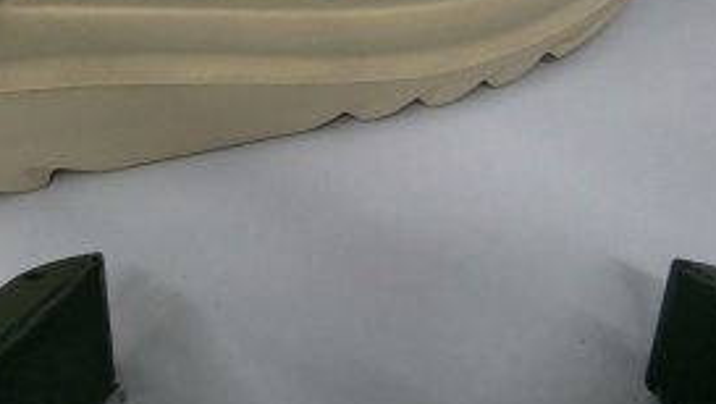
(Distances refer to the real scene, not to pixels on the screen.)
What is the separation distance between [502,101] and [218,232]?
0.266 feet

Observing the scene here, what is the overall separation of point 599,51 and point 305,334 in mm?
114

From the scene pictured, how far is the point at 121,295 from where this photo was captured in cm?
12.1

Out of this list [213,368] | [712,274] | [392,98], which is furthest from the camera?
[392,98]

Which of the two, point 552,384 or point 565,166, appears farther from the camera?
point 565,166

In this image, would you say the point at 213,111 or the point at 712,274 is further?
the point at 213,111

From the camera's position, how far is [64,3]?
0.312ft

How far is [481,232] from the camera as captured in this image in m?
0.13

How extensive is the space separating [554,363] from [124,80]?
104mm

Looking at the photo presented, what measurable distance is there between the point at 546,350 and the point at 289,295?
5.5 centimetres

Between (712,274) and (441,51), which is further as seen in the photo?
(441,51)

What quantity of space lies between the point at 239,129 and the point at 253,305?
0.136 feet

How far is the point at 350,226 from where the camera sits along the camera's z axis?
13.2 centimetres

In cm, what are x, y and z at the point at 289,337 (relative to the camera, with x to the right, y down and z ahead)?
(-1.4, 2.8, 11.8)

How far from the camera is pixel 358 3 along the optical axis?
0.388 ft

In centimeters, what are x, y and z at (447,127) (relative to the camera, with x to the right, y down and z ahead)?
(2.2, -1.9, 14.8)

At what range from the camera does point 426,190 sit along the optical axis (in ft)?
0.45

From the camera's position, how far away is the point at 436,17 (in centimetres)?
12.4

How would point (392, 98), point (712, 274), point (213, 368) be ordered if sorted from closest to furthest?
point (712, 274) → point (213, 368) → point (392, 98)

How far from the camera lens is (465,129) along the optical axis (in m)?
0.15

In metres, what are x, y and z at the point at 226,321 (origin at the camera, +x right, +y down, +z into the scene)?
(-0.028, 0.025, 0.119)

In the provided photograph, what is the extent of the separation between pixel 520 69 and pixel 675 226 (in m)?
0.05

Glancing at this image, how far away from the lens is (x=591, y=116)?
0.15 m
